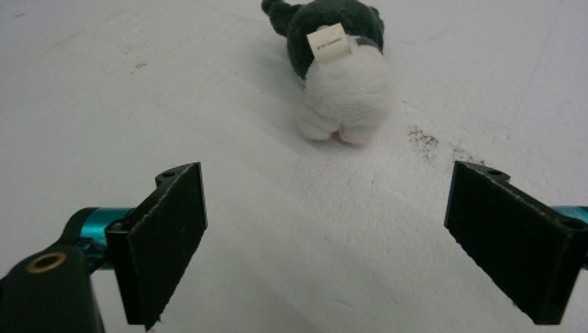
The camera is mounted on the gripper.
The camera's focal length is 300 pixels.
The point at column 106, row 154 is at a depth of 7.5 inches.
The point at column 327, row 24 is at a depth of 6.8 inches.
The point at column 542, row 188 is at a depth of 6.4 inches.
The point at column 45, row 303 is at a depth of 1.9 inches.
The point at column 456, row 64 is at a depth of 8.9 inches.
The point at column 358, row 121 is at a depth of 6.2 inches.
